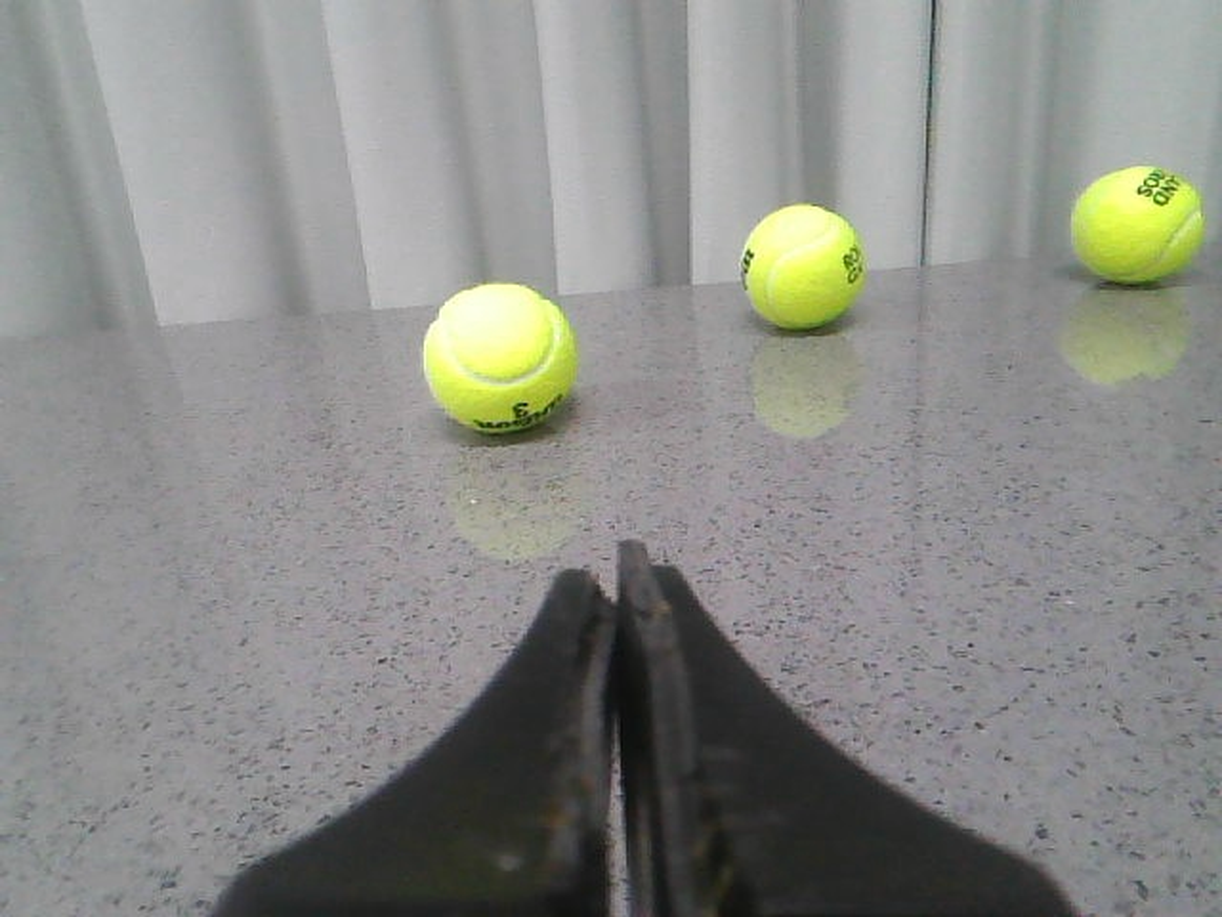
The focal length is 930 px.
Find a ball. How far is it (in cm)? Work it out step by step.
Pixel: (1135, 224)
Edge pixels: (1137, 167), (1137, 283)
Apparent span = 283 − 167 = 116 px
Physical span ≈ 6.5 cm
Distance from the camera = focal length × physical span ÷ apparent span = 930 × 6.5 ÷ 116 = 52.1 cm
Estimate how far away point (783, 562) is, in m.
0.301
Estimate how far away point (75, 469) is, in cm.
43.9
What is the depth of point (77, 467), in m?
0.442
